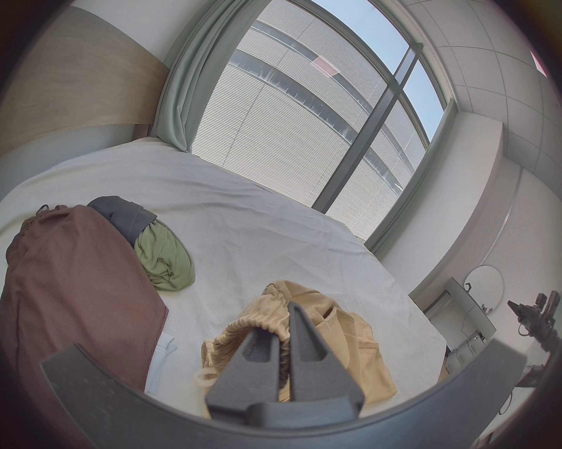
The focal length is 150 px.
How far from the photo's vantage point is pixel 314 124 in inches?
44.74

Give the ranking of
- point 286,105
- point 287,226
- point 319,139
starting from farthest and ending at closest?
point 319,139
point 286,105
point 287,226

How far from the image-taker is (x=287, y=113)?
1029 millimetres

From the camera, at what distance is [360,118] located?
47.06 inches

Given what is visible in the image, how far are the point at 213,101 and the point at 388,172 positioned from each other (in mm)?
1849

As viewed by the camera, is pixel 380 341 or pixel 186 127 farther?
pixel 186 127

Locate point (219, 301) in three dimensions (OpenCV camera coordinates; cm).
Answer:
(-11.1, 14.0, 24.8)

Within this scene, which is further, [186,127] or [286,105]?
[286,105]

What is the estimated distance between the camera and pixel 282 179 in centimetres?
132.8

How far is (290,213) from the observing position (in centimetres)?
90.9

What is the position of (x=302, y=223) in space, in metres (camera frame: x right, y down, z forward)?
(0.125, -0.010, 0.866)

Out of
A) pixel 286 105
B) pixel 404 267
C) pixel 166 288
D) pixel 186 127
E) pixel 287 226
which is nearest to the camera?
pixel 166 288

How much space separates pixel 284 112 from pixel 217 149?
23.46 inches

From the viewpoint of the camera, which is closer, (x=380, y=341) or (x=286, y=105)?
(x=380, y=341)

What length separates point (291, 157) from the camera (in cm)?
123.8

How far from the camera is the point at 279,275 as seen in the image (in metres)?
0.393

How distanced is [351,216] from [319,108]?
117.1 centimetres

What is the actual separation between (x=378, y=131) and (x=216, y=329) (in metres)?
1.787

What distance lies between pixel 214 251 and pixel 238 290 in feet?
0.372

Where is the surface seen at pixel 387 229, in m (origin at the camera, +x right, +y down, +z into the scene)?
(1.393, 0.065, 1.729)

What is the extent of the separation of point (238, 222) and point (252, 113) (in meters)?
0.930

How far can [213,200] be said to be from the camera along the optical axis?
530 millimetres

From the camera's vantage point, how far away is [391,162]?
142.0 centimetres
